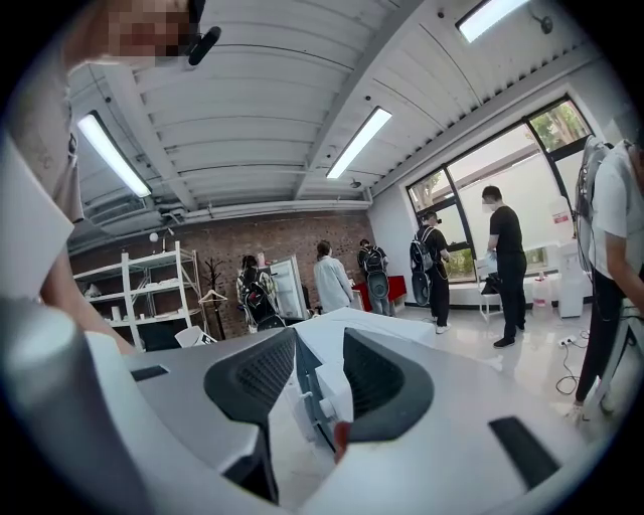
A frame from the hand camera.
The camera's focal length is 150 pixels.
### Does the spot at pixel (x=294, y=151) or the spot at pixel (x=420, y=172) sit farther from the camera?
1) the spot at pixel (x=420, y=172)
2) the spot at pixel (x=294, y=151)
1

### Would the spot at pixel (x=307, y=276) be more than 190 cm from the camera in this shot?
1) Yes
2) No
1

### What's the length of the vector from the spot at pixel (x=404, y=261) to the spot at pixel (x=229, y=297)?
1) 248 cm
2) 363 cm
2

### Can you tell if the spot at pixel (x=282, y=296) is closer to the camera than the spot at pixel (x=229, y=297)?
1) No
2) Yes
2

